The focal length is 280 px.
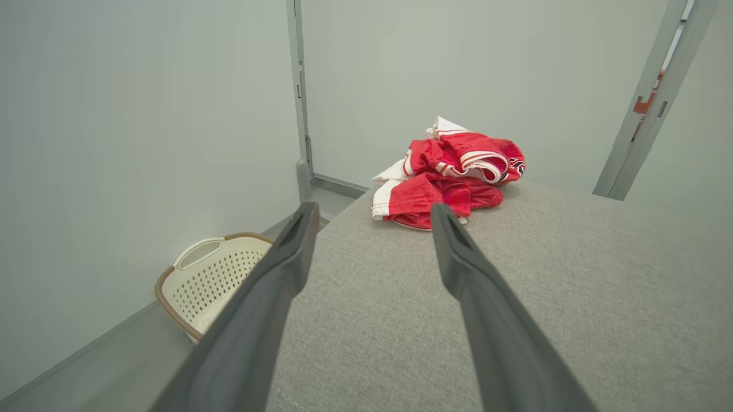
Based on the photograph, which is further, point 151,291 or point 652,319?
point 151,291

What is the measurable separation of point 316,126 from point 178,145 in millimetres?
590

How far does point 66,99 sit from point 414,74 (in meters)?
0.762

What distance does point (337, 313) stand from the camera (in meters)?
0.259

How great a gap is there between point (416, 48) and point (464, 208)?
606mm

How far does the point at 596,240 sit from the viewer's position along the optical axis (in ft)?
1.095

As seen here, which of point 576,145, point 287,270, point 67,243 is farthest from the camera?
point 576,145

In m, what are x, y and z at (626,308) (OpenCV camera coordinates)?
(0.244, 0.105, 0.248)

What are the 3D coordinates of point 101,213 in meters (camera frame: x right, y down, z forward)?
(-0.461, 0.029, 0.467)

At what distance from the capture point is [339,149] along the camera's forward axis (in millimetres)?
1067

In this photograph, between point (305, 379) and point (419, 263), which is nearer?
point (305, 379)

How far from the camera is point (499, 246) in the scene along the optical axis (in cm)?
32.4

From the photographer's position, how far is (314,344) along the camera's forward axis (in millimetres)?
238

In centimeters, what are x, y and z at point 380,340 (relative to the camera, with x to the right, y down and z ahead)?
(1.3, 12.2, 23.5)

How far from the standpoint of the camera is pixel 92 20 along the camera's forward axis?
15.12 inches

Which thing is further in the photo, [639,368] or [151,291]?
[151,291]

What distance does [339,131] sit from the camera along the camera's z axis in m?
1.033

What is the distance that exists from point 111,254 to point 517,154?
742 mm

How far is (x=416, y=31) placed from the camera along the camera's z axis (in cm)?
76.8

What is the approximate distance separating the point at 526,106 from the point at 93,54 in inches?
35.06

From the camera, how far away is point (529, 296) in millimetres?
264

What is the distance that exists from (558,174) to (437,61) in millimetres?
454

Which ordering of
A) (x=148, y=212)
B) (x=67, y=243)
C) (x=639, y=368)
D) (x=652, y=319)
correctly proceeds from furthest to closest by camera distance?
(x=148, y=212)
(x=67, y=243)
(x=652, y=319)
(x=639, y=368)
